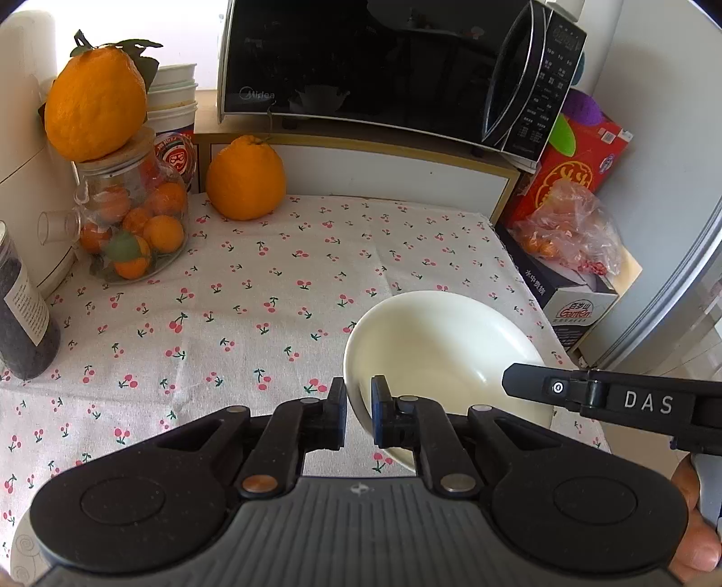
(1) the depth at pixel (577, 287) in cm? No need to be exact.
Solution: 58 centimetres
(2) Give me the depth of pixel (275, 445). In cm, please. No need to be exact.
Solution: 7 centimetres
(3) Tell me the distance from the viewpoint to pixel (284, 21). In cm, please. No need to be exact.
Solution: 25 centimetres
(4) Hey, which is nearer the camera, pixel (204, 303) or pixel (321, 230)?
Solution: pixel (204, 303)
(5) What's the camera's distance to pixel (284, 124) in cm? No need to be exact.
Solution: 40 centimetres
(6) In this picture, how far from the camera is pixel (410, 377) in cm? No need to be exact.
Solution: 19 centimetres
